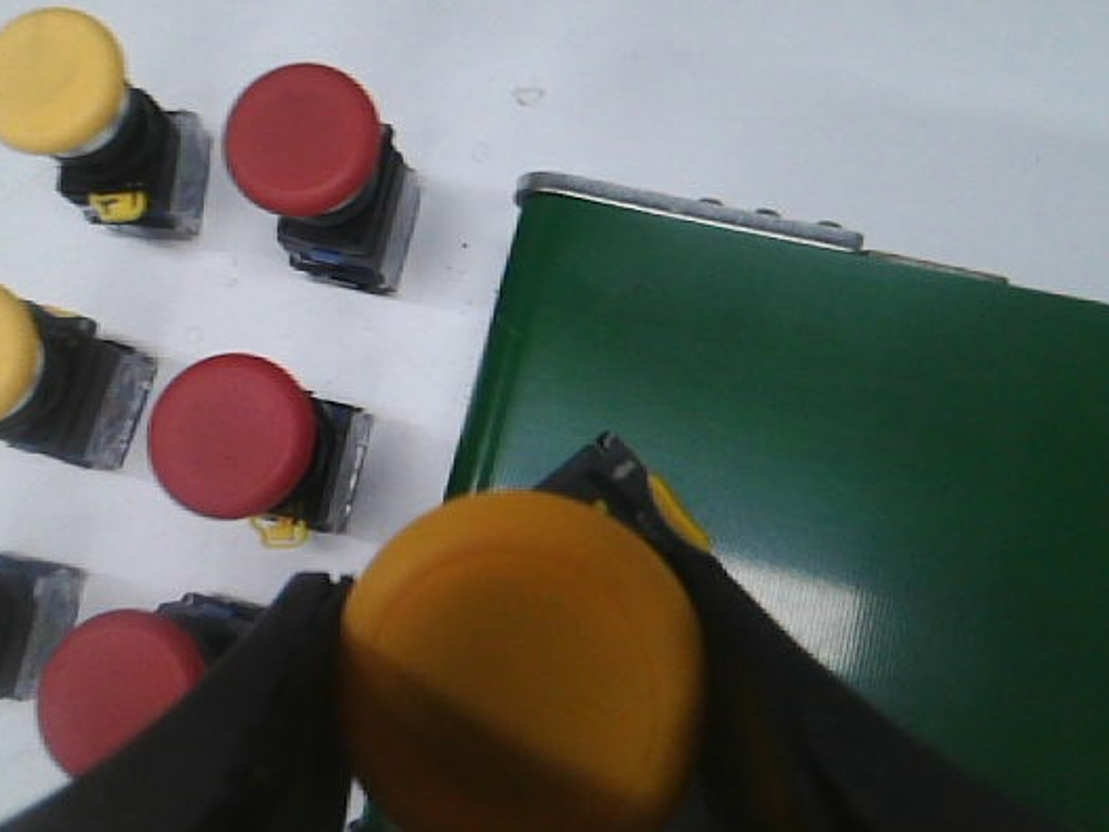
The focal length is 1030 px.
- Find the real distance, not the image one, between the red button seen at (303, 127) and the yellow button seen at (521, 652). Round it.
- ~7 inches
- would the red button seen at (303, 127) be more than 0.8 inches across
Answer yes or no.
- yes
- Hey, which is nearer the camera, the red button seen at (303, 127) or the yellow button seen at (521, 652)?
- the yellow button
